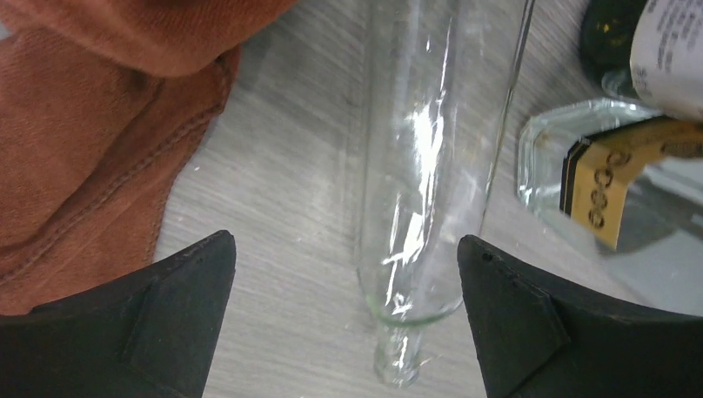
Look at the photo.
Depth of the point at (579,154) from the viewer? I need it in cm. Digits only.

17.5

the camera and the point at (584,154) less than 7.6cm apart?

no

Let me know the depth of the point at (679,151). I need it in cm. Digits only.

14.8

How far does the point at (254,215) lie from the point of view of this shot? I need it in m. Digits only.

0.204

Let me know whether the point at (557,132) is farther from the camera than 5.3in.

yes

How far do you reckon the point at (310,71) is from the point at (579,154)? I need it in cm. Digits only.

13.2

